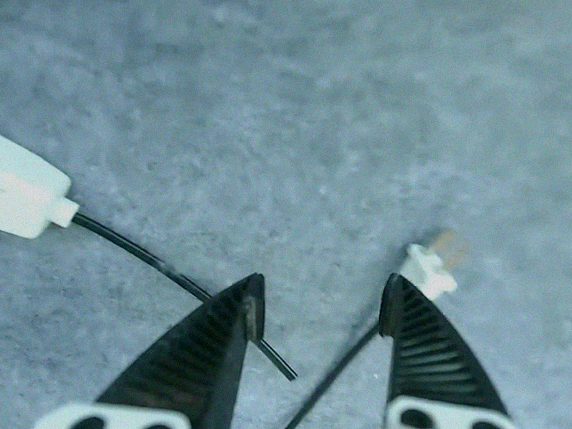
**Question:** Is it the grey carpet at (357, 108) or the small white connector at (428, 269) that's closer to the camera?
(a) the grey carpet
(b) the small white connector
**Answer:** (a) the grey carpet

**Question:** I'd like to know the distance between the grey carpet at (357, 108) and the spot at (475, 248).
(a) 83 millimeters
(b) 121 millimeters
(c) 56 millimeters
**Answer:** (a) 83 millimeters

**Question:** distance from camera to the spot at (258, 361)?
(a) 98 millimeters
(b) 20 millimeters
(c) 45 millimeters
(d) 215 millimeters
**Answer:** (d) 215 millimeters

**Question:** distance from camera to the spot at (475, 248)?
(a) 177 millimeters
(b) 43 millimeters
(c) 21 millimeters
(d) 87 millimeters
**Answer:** (a) 177 millimeters

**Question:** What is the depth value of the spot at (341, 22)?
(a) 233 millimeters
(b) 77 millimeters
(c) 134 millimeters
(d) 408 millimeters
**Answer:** (c) 134 millimeters

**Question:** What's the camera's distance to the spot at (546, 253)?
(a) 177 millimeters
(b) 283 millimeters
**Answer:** (a) 177 millimeters

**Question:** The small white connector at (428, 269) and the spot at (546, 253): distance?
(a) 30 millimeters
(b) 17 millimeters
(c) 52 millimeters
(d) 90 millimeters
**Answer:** (c) 52 millimeters

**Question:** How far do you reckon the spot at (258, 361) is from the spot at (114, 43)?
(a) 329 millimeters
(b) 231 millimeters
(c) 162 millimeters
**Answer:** (c) 162 millimeters

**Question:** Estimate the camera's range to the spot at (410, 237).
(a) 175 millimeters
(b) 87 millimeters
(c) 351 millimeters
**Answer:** (a) 175 millimeters

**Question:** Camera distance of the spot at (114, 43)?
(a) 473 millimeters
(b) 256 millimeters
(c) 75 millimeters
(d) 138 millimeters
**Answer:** (d) 138 millimeters

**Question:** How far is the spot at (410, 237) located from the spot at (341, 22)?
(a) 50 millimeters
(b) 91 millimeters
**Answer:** (b) 91 millimeters

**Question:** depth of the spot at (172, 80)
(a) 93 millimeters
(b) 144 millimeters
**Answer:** (b) 144 millimeters

